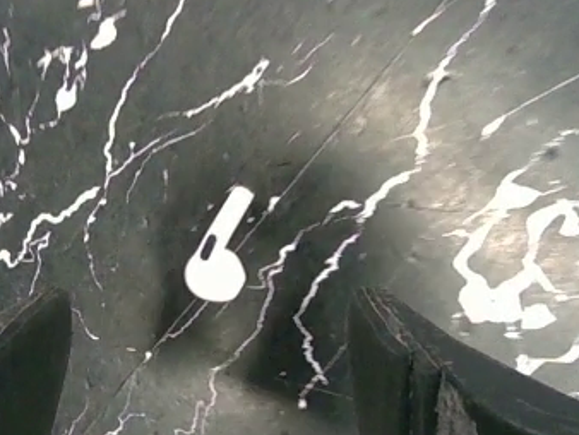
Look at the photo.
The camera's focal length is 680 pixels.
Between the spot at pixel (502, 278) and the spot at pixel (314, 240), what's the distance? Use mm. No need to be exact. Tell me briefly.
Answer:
That's roughly 53 mm.
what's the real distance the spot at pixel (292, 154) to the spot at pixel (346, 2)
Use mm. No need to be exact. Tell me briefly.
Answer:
Roughly 45 mm in a straight line.
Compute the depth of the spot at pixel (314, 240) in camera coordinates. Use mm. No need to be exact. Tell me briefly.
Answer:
Around 193 mm.
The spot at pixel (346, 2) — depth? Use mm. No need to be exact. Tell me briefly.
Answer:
188 mm, roughly.
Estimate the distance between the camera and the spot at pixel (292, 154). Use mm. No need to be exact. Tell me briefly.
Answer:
Around 192 mm.
